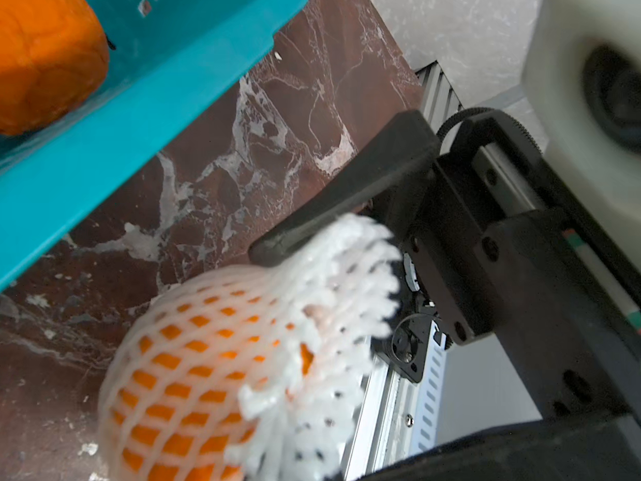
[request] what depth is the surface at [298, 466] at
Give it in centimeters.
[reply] 7 cm.
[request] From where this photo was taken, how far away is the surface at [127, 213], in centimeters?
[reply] 18 cm.
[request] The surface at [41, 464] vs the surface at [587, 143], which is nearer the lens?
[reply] The surface at [587, 143].
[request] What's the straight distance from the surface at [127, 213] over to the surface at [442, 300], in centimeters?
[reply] 16 cm.
